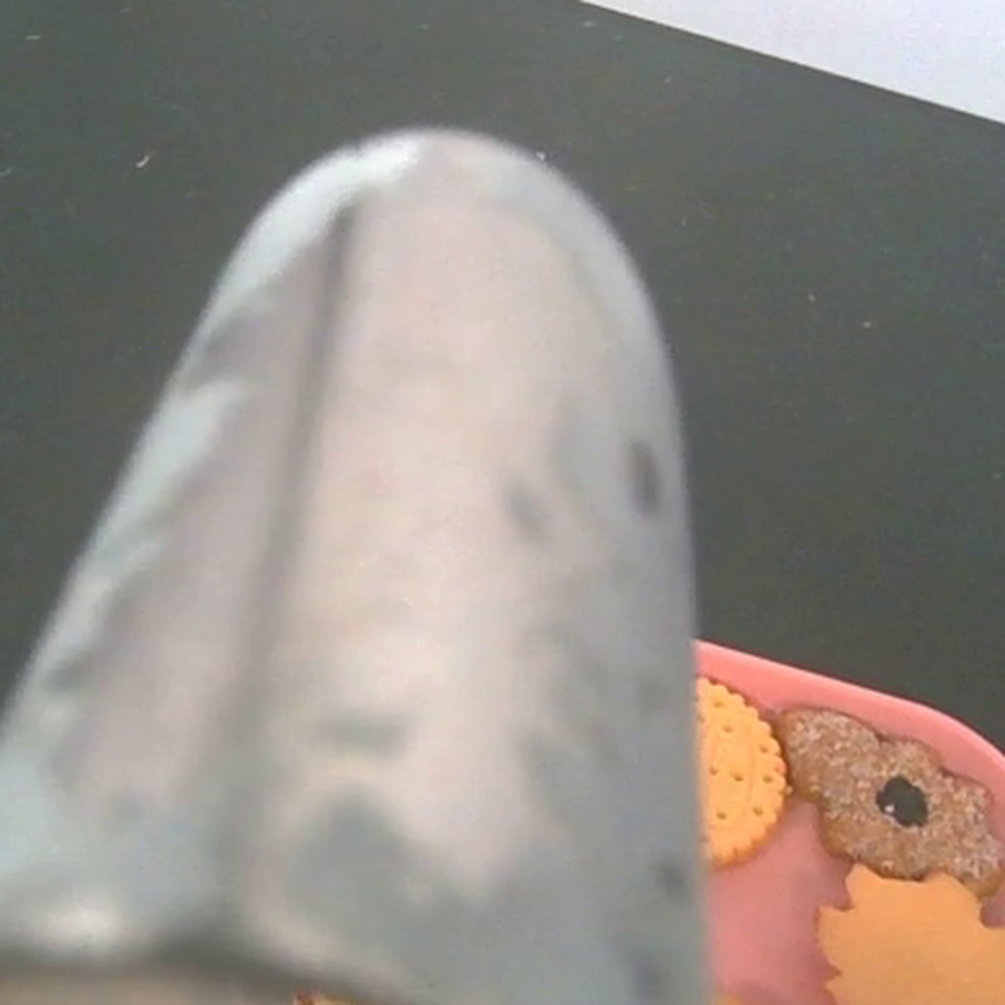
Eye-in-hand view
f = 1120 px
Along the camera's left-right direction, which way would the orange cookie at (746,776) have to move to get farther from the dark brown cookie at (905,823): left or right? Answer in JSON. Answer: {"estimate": "left"}
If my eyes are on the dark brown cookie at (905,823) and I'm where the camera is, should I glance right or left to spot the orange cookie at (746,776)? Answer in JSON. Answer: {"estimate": "left"}
